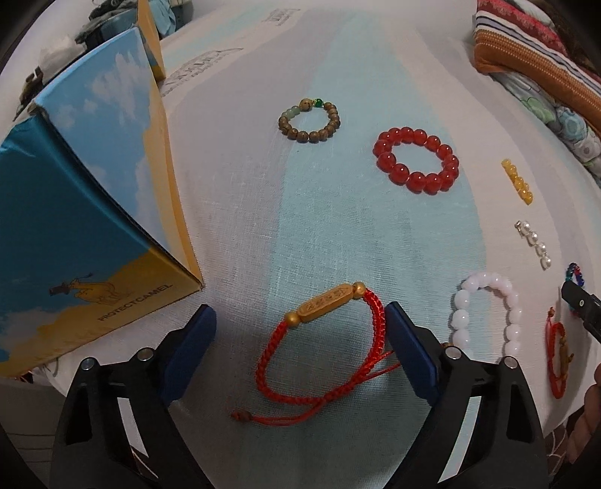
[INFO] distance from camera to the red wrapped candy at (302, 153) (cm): not in view
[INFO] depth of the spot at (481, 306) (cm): 11
